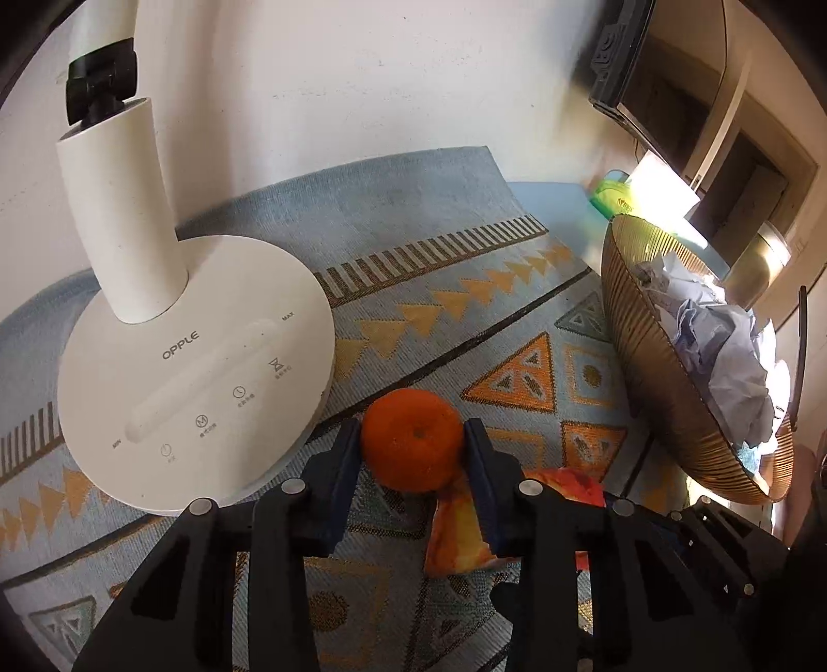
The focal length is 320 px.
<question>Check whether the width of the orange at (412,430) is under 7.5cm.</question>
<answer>Yep.</answer>
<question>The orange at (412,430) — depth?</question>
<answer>10.7cm.</answer>
